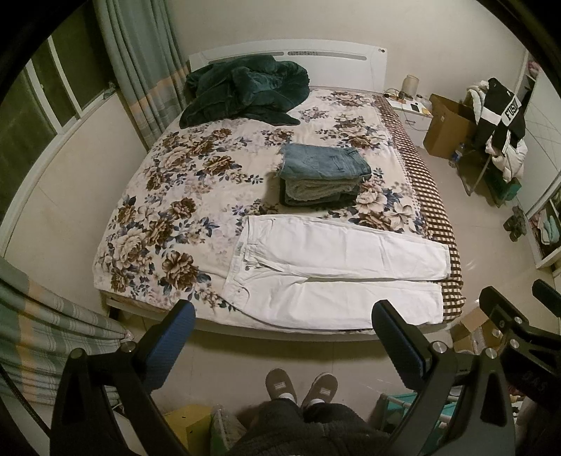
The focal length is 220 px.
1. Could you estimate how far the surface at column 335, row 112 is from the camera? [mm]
1285 millimeters
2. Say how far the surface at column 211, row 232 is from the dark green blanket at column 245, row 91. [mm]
953 millimeters
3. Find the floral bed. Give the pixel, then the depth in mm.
column 168, row 196, 952 millimeters
